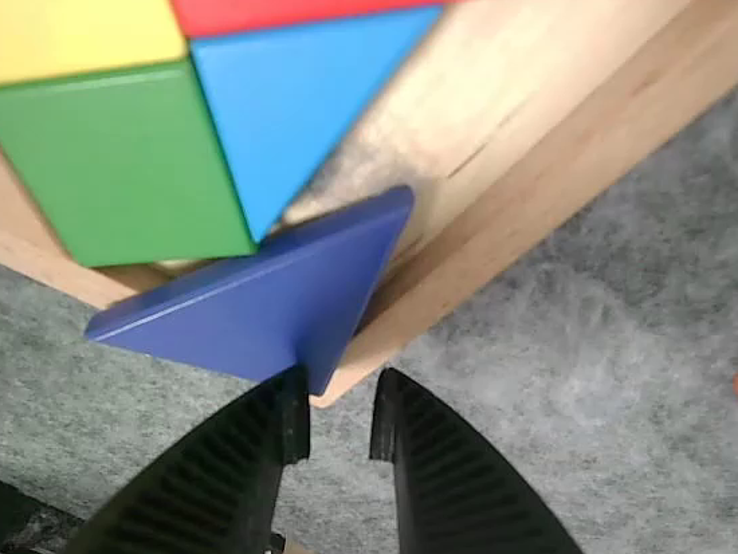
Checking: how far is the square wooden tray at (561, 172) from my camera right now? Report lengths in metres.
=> 0.094 metres
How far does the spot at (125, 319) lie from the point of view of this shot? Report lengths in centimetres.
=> 11.1 centimetres
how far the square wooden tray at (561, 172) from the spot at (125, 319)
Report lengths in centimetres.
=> 8.0 centimetres
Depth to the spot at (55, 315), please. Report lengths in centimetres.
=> 13.9 centimetres
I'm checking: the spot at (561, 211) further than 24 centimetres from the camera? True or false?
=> false
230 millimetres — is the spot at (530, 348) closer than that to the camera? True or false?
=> true
